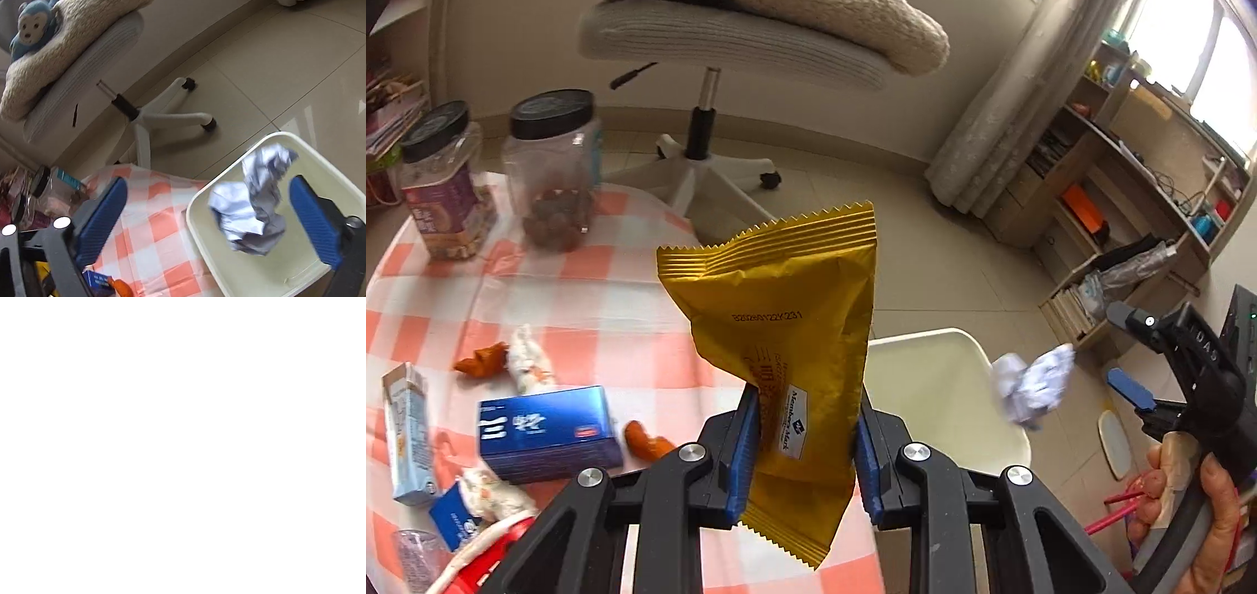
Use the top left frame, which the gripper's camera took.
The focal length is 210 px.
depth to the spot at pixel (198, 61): 1.12 m.
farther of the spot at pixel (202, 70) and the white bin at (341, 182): The spot at pixel (202, 70).
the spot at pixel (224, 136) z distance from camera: 0.75 m.
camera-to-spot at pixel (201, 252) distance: 0.30 m.
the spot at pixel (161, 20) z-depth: 1.03 m.
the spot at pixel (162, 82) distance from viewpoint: 1.23 m.
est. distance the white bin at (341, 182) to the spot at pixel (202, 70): 0.95 m.
